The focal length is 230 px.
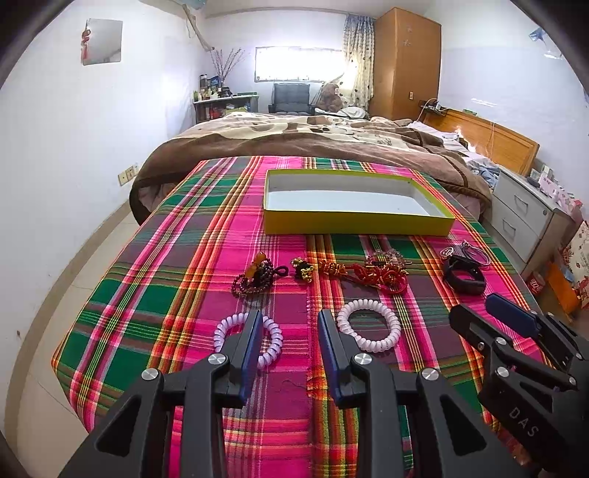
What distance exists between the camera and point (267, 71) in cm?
221.4

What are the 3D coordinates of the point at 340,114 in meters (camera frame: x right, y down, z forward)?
(0.579, -1.698, 2.259)

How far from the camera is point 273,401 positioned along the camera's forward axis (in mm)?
130

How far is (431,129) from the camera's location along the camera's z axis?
57.65 inches

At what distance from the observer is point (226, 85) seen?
2.257 metres

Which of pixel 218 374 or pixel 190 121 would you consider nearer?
pixel 218 374

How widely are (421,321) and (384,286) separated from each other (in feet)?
0.174

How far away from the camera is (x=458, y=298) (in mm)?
199

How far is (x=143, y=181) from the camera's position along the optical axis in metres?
0.752

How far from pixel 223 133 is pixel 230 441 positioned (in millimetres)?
1049

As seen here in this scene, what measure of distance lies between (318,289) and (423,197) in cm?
28.9

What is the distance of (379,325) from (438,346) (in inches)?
2.39

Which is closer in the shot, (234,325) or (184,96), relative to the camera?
(234,325)

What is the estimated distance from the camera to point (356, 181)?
0.378m

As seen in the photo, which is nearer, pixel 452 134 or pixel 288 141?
pixel 288 141

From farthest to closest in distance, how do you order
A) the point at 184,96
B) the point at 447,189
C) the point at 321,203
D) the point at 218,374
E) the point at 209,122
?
the point at 184,96 → the point at 209,122 → the point at 447,189 → the point at 321,203 → the point at 218,374

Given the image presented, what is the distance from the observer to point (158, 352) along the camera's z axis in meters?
0.147

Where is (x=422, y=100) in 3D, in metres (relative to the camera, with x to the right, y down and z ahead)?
(1.365, -1.639, 1.647)

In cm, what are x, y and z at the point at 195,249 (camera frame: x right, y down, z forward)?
(-11.3, -0.9, 24.8)

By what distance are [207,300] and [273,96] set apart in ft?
9.798

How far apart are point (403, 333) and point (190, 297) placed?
195mm

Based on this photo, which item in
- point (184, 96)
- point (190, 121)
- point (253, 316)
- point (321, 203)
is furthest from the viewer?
point (190, 121)

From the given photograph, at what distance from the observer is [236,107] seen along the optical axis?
89.80 inches
